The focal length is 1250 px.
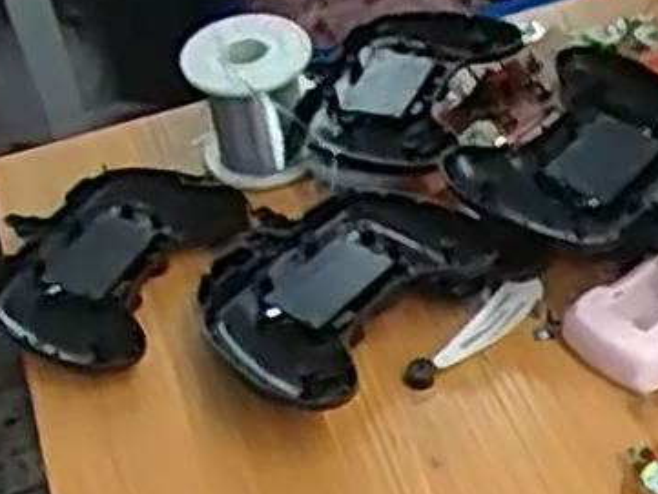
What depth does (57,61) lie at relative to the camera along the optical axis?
127.0cm

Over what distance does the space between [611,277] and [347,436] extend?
0.136 meters

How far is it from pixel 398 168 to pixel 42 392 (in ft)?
0.639

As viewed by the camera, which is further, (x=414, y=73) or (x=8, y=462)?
(x=8, y=462)

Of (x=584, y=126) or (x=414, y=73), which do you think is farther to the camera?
(x=414, y=73)

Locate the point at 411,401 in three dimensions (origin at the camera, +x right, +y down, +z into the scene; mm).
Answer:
(36, 67, 539)

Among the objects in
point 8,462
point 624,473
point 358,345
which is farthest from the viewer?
point 8,462

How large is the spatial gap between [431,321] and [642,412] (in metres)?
0.103

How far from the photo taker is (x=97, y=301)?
1.915 ft

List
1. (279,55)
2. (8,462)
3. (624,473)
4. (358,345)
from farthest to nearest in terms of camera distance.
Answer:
1. (8,462)
2. (279,55)
3. (358,345)
4. (624,473)

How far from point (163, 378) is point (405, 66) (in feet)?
0.681

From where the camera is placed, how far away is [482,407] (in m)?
0.532

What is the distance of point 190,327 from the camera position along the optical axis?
0.587m

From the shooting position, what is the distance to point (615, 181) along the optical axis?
1.852ft

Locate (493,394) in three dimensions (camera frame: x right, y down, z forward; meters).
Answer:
(0.071, 0.064, 0.535)

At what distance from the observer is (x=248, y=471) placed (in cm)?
54.1

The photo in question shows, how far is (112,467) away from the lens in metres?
0.549

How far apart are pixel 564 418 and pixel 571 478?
0.032m

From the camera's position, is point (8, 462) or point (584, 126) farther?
point (8, 462)

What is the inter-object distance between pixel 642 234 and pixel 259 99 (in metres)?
0.192

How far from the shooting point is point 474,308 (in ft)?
1.845

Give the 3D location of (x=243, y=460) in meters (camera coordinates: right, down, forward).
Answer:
(-0.037, 0.093, 0.545)

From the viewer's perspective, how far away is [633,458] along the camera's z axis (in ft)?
1.613
